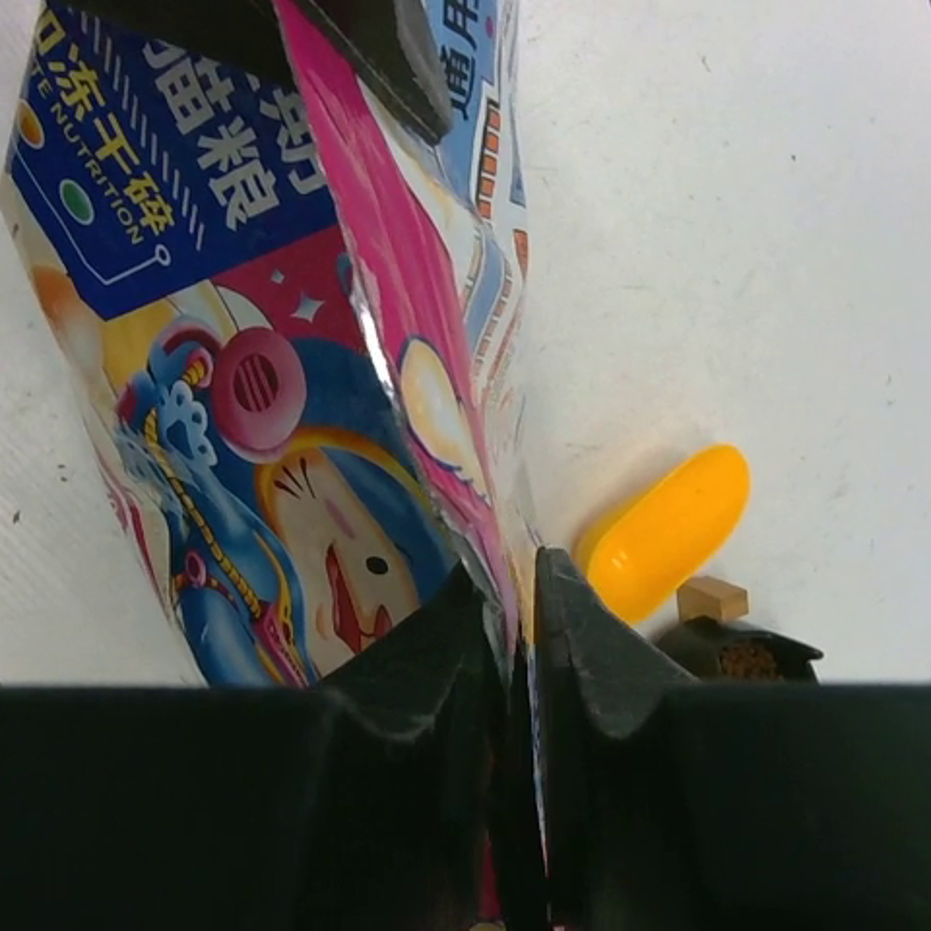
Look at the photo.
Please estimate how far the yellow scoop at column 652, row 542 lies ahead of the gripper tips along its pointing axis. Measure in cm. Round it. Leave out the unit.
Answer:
16
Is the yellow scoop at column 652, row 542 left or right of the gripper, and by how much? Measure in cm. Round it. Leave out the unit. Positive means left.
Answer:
-7
